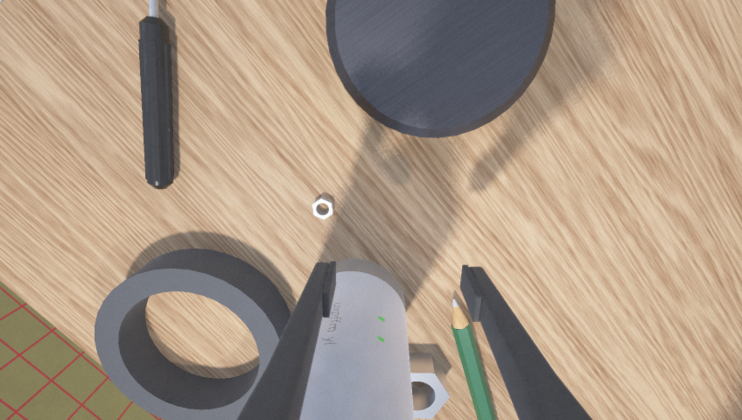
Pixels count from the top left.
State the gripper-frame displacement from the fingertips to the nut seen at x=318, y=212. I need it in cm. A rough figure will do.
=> 4 cm to the left, 1 cm up, 5 cm forward
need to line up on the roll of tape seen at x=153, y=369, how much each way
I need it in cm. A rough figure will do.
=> 14 cm to the left, 9 cm down
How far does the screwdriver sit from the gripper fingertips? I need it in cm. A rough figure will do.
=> 13 cm
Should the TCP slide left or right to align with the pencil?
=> right
